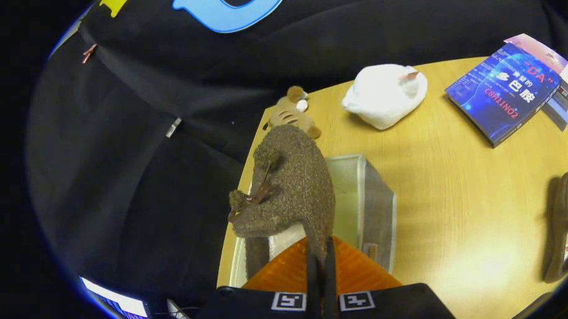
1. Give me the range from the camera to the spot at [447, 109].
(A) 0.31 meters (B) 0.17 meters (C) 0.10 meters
A
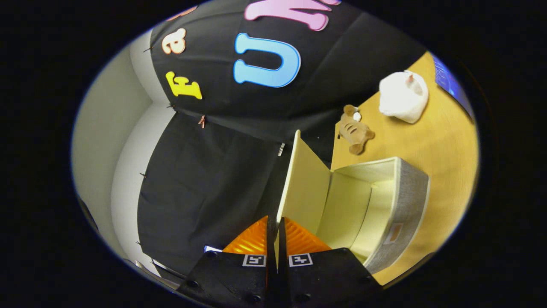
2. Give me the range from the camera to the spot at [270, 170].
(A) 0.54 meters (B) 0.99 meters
B
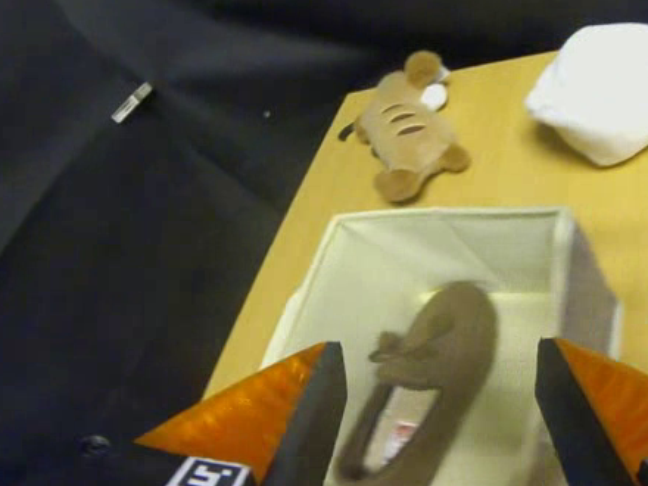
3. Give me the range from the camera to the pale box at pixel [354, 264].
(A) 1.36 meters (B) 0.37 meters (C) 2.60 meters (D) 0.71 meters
B
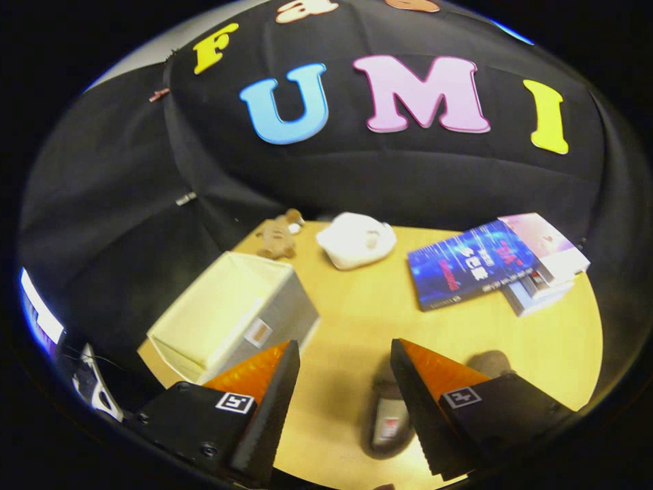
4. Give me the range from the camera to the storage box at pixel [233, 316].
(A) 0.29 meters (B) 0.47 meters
B
